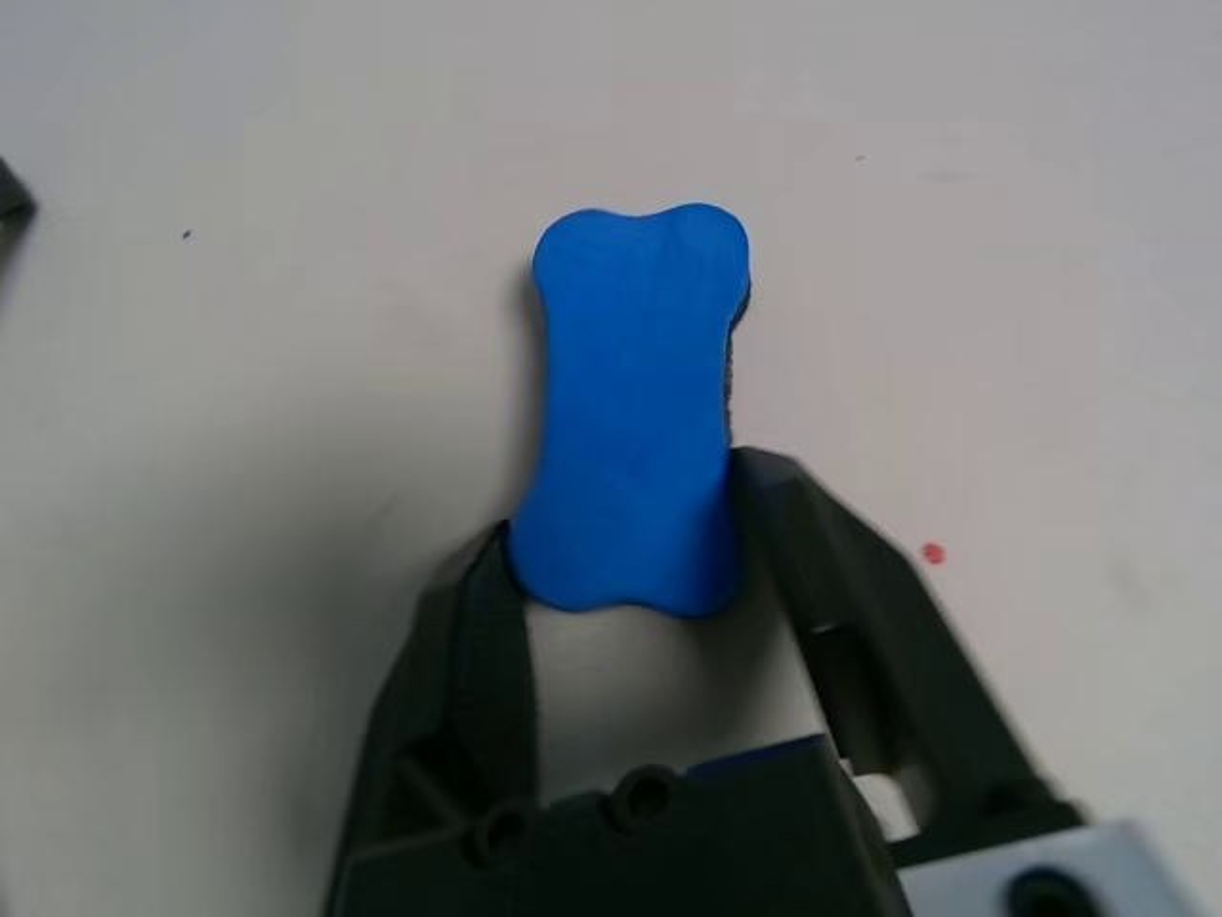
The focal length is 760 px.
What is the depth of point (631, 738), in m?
0.14
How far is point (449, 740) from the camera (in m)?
0.09
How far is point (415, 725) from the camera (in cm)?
8.8
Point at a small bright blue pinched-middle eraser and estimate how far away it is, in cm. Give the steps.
Location: (636, 413)
Edges: (620, 603), (638, 216)
Size in pixels = sqrt((638 - 620)^2 + (603 - 216)^2) = 387 px
Actual size ≈ 7.1 cm
Depth = focal length * actual size / size in pixels = 760 * 7.1 / 387 = 13.9 cm
